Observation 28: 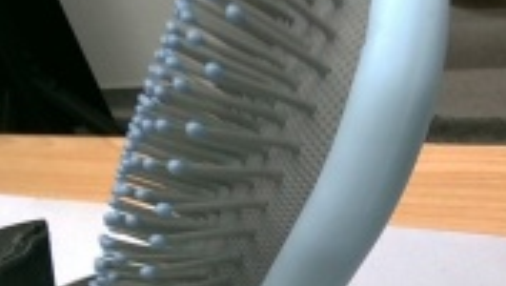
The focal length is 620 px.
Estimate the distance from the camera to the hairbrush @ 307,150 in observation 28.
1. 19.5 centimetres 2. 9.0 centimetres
2.
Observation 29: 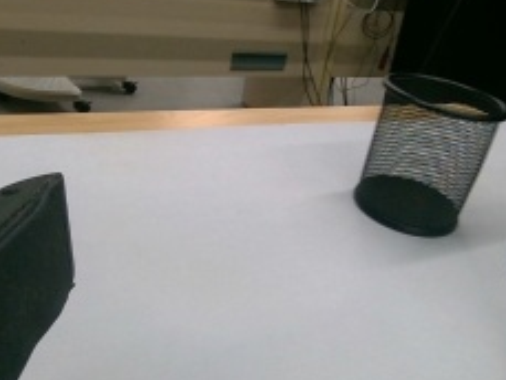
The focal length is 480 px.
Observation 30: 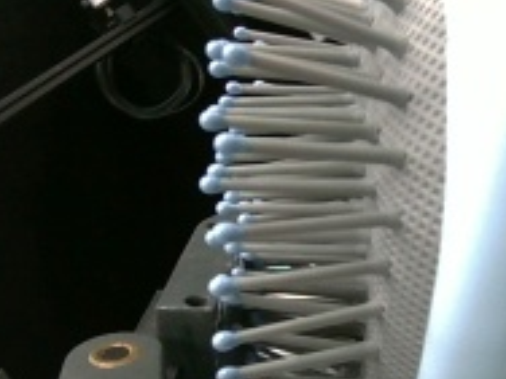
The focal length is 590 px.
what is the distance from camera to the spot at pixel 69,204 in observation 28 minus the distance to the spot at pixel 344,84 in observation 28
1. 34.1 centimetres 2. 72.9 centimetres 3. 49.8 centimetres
1.
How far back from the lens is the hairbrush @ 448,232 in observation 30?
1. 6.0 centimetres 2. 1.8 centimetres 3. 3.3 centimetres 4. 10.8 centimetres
1.
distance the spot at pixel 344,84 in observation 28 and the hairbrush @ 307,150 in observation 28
1.1 centimetres
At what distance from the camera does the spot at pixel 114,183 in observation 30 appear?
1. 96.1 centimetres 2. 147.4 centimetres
2.
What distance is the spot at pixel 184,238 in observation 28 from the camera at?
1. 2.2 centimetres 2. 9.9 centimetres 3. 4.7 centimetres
2.
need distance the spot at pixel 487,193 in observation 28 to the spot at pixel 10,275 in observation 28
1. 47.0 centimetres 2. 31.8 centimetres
2.
